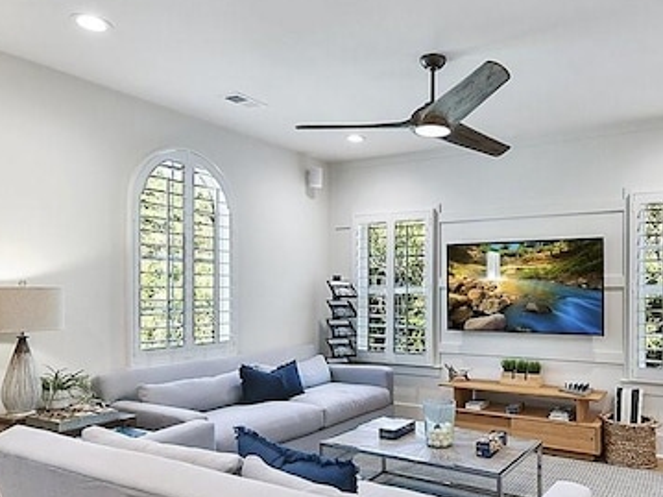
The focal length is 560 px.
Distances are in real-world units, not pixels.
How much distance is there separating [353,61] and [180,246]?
2.12 meters

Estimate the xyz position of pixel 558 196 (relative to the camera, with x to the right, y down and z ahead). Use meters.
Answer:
(2.05, -0.47, 4.83)

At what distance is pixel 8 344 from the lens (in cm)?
380

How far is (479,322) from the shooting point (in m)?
5.14

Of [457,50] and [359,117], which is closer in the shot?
[457,50]

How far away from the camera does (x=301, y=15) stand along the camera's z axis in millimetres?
3103

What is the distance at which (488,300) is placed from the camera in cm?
510

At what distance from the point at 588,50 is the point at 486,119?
1.39 m

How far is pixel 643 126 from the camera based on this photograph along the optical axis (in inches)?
174

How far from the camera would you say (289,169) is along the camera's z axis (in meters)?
5.89

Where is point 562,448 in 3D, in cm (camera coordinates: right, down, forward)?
(188, 163, 422)

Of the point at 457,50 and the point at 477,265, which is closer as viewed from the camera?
the point at 457,50

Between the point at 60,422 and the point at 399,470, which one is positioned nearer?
the point at 60,422

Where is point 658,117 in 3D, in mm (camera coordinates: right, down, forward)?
(2666, -1077, 4294)

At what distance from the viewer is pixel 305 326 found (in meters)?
6.01

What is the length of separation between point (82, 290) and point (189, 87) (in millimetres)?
1592

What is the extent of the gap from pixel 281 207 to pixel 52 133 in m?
2.13

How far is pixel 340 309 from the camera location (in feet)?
19.5

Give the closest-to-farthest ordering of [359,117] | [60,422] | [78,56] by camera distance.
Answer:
[60,422] < [78,56] < [359,117]

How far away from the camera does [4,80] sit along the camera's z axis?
3.92 meters

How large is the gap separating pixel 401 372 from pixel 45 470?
399cm

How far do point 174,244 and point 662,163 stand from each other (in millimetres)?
4011

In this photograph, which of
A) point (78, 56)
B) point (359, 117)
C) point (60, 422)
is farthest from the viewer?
point (359, 117)
